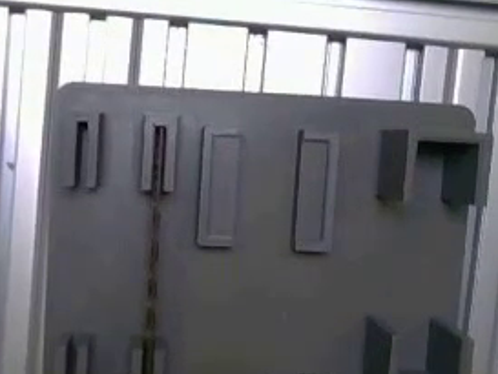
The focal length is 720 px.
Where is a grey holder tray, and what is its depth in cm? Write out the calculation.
Location: (314, 227)
Edge pixels: (47, 294), (456, 318)
Apparent size = √((456 − 47)² + (318 − 294)²) = 410 px
Real size ≈ 20.5 cm
Distance from the camera = focal length × real size ÷ apparent size = 720 × 20.5 ÷ 410 = 36.0 cm
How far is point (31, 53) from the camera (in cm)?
35.4
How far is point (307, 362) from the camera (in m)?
0.360
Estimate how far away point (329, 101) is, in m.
0.350
